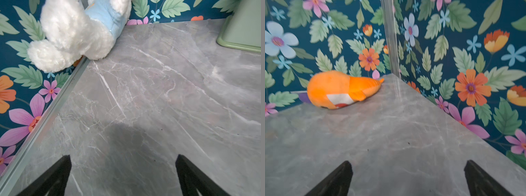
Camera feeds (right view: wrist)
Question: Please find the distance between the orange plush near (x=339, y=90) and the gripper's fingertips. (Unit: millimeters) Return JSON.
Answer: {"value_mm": 284}

